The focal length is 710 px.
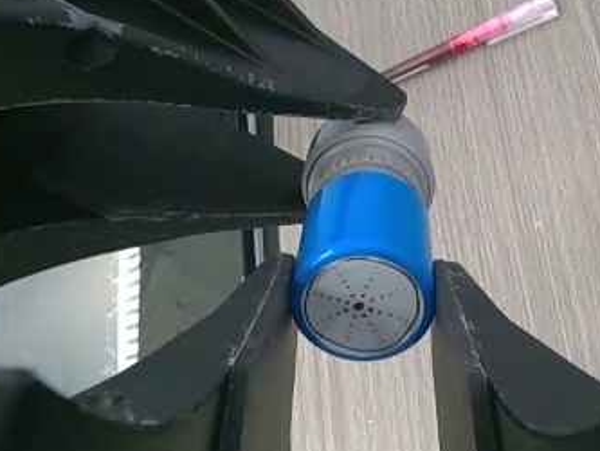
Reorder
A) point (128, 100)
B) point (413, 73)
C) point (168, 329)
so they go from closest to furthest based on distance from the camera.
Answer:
point (128, 100) → point (413, 73) → point (168, 329)

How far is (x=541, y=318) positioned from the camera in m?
0.347

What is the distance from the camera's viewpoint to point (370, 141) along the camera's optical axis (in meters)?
0.162

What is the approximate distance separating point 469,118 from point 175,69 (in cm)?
29.1

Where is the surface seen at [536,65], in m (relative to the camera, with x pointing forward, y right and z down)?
(0.378, 0.132, -0.089)

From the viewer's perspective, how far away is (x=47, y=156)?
6.51 inches

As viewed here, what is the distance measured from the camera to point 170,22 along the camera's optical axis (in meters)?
0.150

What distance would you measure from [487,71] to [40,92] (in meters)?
0.321

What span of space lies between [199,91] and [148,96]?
1.0 cm

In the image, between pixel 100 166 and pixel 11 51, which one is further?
pixel 100 166

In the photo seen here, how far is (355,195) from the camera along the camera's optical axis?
0.142 m

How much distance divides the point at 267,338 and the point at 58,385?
20.74 inches

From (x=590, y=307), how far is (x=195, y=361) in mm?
286

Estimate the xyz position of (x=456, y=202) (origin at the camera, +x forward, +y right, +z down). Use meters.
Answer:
(0.392, 0.089, -0.013)

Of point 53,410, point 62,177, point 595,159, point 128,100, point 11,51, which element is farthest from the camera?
point 595,159

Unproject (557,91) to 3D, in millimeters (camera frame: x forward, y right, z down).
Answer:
(367, 140, -73)

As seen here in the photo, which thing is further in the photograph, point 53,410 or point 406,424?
point 406,424

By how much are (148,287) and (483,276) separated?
26.7cm

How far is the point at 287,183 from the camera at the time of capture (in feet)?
0.622

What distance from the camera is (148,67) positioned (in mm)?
133

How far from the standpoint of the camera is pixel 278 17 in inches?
6.67

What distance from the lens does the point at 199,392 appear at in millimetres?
81
